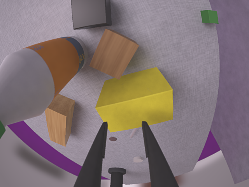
| 3D dist the block at (135, 100) to the bottle at (37, 77) | 9 cm |
| the bottle at (37, 77) distance to camera | 6 cm |
| the coin at (113, 139) distance from the cube at (209, 16) | 34 cm |
| the cap at (137, 159) distance from lens | 34 cm |
| nearer of the surface at (64, 103) and the cube at (209, 16) | the cube at (209, 16) |
| sensor-to-surface at (60, 18) distance | 12 cm |
| line length the cap at (137, 159) to the surface at (167, 29) | 39 cm |
